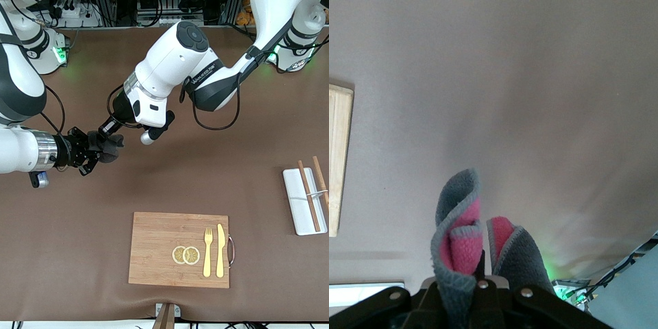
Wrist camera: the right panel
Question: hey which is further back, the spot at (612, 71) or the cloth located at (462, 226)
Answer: the spot at (612, 71)

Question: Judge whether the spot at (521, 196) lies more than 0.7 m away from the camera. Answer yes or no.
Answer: no

